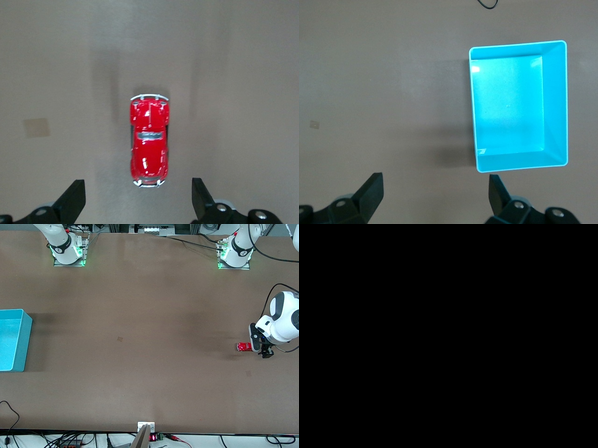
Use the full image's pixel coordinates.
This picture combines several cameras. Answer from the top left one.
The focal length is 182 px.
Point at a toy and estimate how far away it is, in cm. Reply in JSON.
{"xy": [148, 141], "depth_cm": 19.5}
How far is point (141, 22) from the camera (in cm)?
20.2
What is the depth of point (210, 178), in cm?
24.2
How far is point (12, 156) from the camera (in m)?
0.223
